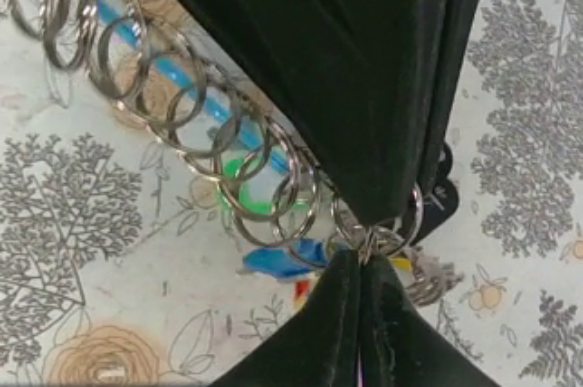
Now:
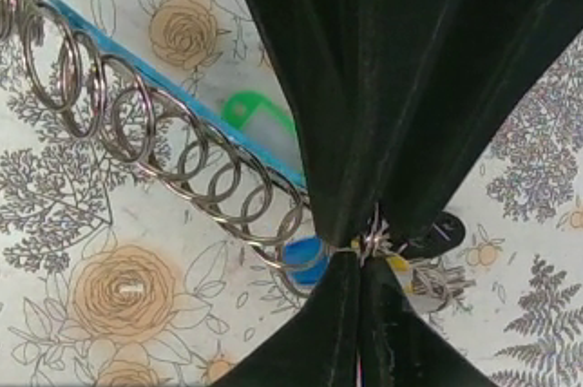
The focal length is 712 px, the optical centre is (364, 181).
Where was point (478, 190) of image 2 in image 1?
[473, 229]
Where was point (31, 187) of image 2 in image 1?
out of view
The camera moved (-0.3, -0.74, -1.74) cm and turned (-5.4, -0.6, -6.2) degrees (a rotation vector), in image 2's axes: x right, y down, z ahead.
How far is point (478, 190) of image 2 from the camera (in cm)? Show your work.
In image 1: (473, 229)
Lens distortion: small
With the camera's turn undone = (473, 229) rotated by (5.4, 0.6, 6.2) degrees = (478, 174)
Disparity in y = 174 - 190 = -16 px
Pixels from centre = 174 - 181 = -7 px
Depth = (focal length * move down - pixels from centre * move ahead) / disparity = (712 * (-0.74) - (-7) * (-1.74)) / (-16) = (-526.88 - 12.18) / (-16) = -539.06 / (-16) = 33.7 cm
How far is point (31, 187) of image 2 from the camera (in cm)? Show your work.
In image 1: out of view, so can't triangulate
Depth by eye: about 26.2 cm
